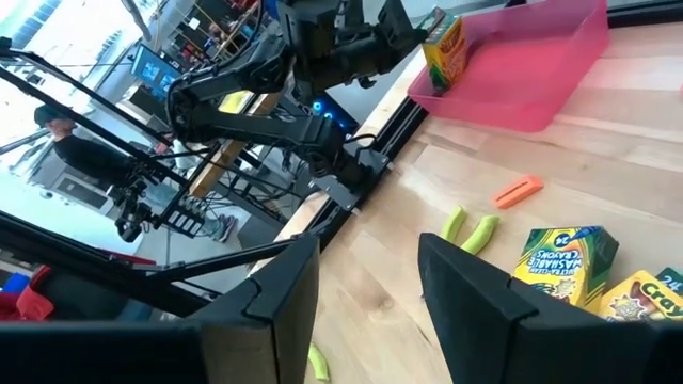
1. hand right of the green-and-yellow crayon box near (568,256)? Answer yes or no.
No
2. Looking at the orange eraser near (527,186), would the orange-yellow crayon box near (641,299) have to come closer to the camera or go farther from it to end up there?
Farther
3. Where the orange-yellow crayon box near (641,299) is the reference, is the orange eraser right or left of it in the photo?
Left
4. With the orange-yellow crayon box near (641,299) as the reference, is the orange eraser down or up on screen?
Up
